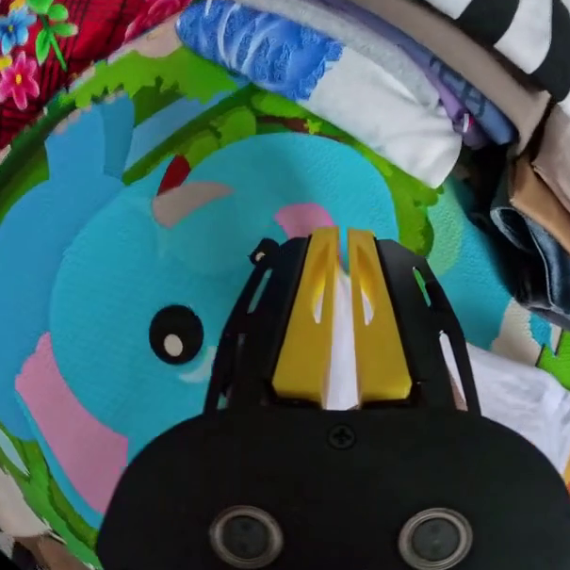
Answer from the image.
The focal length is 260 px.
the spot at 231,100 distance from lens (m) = 0.330
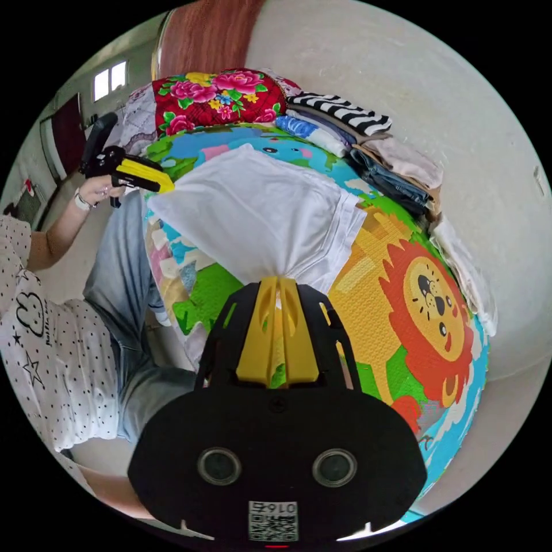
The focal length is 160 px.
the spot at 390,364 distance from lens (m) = 0.243
